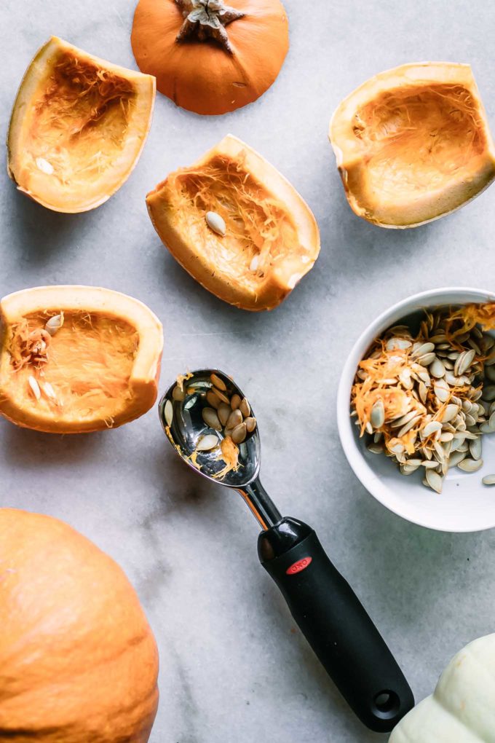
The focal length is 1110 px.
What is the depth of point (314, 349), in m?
0.604
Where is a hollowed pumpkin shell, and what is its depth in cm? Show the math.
Location: (249, 222)
Endpoints: (177, 170), (296, 283)
Size in pixels = sqrt((296 - 177)**2 + (283 - 170)**2) = 164 px
True size ~ 8.5 cm
Depth = focal length * true size / size in pixels = 1110 * 8.5 / 164 = 57.5 cm
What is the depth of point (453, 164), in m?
0.572
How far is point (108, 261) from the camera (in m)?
0.607
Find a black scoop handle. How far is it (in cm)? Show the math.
Location: (335, 625)
Endpoints: (274, 527), (396, 722)
Size in pixels = sqrt((396 - 274)**2 + (722 - 527)**2) = 230 px
True size ~ 11.6 cm
Depth = focal length * true size / size in pixels = 1110 * 11.6 / 230 = 56.0 cm
